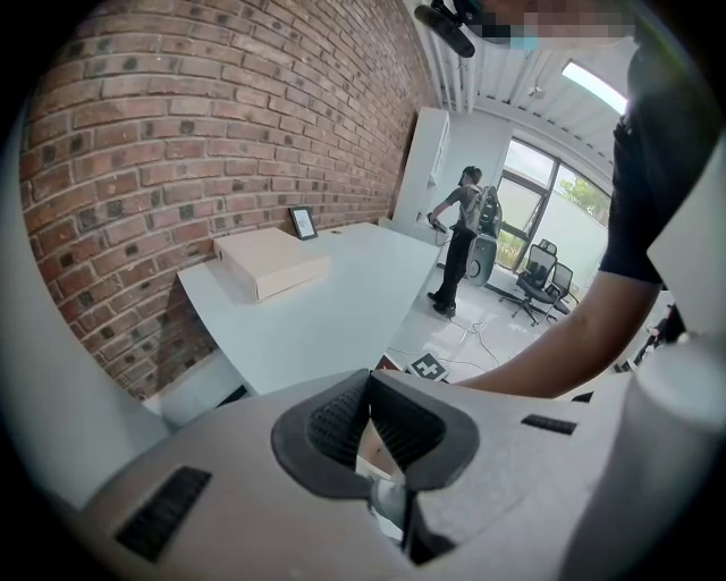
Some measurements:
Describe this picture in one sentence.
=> A fisheye view over a gripper's dark jaws shows a white table with a box and a small framed item by a brick wall, with one person close to the camera and another standing farther back near office chairs and windows.
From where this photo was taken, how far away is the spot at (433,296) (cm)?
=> 197.8 centimetres
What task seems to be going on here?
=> Unclear; perhaps setting up or handling a gripper
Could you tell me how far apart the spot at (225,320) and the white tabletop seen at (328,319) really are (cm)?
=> 22.2 centimetres
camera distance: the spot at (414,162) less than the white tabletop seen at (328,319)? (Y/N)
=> N
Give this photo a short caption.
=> Gripper view of a brick-walled workroom
